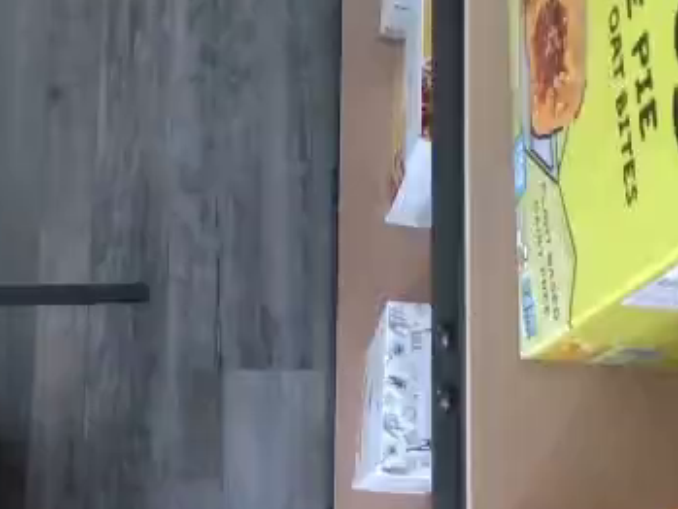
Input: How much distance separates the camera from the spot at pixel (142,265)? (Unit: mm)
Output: 1092 millimetres.
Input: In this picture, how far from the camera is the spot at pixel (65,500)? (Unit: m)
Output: 1.030 metres.
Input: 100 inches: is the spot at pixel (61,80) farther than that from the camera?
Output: No.
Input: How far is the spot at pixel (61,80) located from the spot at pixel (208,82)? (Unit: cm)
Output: 14.0 centimetres.
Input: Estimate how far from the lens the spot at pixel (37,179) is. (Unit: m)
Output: 1.110 metres.
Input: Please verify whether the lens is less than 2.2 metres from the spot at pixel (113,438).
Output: Yes.
